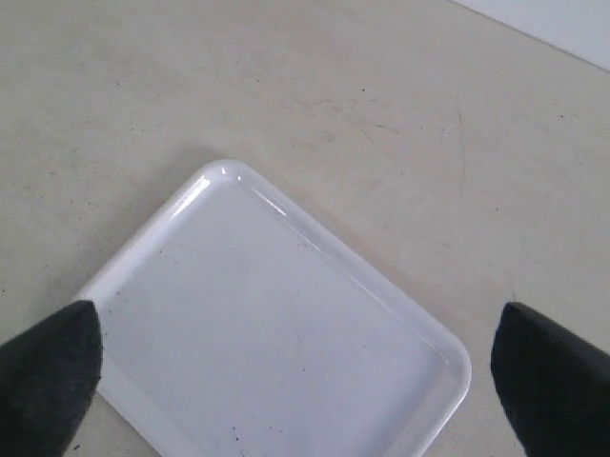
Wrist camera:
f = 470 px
how to center the jaws on the white tray seen at <257, 340>? left or right, up or down, how much
[A] left: 31 mm, down: 140 mm [B] left: 31 mm, up: 140 mm [C] right: 31 mm, down: 140 mm [D] right: 31 mm, up: 140 mm
A
fingertips to the white tray seen at <257, 340>, forward component along the approach axis only?
[A] 372 mm [B] 729 mm [C] 190 mm [D] 1426 mm
C
